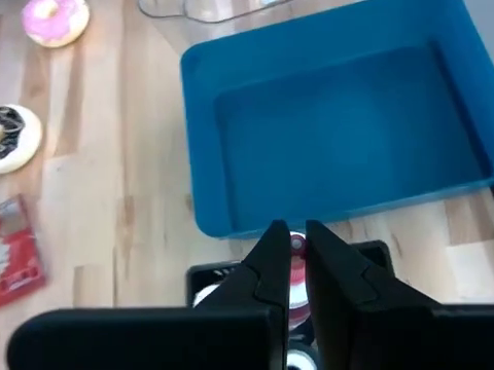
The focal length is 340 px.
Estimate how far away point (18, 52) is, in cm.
44.4
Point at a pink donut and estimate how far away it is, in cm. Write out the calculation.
Pixel: (54, 19)
Opposite edges: (23, 23), (86, 23)
Span in the image = 86 - 23 = 63 px
Actual span ≈ 7.9 cm
Distance = focal length * actual span / span in the image = 340 * 7.9 / 63 = 42.6 cm
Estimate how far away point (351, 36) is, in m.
0.33
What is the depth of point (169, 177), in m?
0.35
